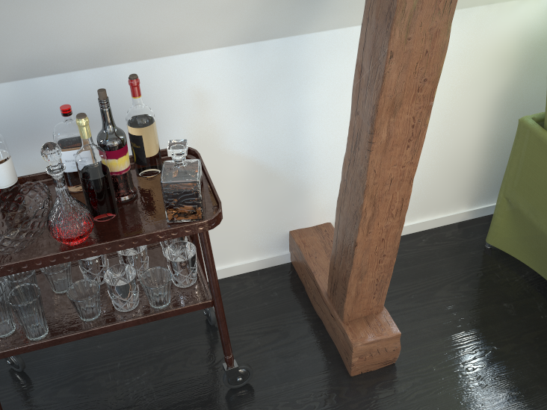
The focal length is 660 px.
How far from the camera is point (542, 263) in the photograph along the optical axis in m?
2.47

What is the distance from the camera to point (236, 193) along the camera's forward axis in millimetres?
2410

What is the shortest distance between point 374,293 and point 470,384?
439 mm

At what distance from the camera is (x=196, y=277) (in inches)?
80.1

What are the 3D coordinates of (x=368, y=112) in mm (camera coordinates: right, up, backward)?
(233, 228, -1638)

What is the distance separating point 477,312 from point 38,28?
5.75 ft

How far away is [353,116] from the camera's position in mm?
1739

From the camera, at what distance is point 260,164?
7.78 ft

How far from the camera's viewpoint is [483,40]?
2366 mm

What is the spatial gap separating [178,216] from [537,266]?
1.48 m

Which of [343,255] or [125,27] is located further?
[343,255]

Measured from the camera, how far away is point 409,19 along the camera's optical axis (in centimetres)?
142

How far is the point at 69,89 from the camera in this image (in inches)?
78.6

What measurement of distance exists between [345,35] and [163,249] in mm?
915

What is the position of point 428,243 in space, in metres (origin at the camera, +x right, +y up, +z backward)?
(0.64, -0.16, -2.75)

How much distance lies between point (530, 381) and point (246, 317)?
990 millimetres

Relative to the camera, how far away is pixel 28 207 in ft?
5.91

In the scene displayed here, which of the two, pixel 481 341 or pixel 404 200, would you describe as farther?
pixel 481 341

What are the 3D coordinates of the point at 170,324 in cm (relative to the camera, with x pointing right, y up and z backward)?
(-38, -44, -243)

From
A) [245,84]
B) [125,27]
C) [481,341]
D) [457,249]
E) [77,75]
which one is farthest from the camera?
[457,249]

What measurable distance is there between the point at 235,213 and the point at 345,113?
0.55 meters

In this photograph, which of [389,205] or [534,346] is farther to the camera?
[534,346]

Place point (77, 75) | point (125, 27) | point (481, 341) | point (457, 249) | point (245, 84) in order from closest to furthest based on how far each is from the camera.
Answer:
1. point (125, 27)
2. point (77, 75)
3. point (245, 84)
4. point (481, 341)
5. point (457, 249)
